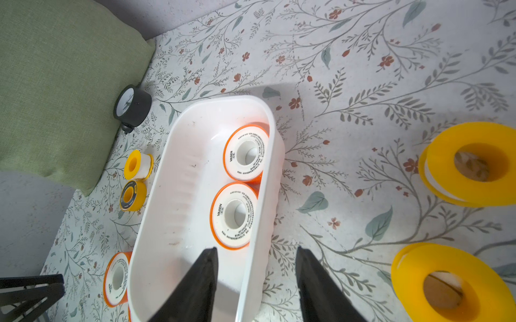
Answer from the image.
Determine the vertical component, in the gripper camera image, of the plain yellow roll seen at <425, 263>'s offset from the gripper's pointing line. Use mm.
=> 33 mm down.
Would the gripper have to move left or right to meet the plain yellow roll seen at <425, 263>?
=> Right.
